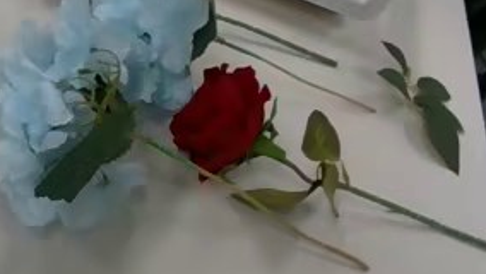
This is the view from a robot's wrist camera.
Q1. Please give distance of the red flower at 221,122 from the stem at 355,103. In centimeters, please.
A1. 21.4 centimeters

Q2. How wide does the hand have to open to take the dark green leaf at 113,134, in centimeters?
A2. 2.0 centimeters

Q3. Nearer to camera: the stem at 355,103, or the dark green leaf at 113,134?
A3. The dark green leaf

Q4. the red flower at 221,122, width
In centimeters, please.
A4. 5.7 centimeters

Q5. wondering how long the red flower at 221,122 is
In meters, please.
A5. 0.083 meters

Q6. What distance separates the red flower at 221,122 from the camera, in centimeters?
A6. 50.4 centimeters

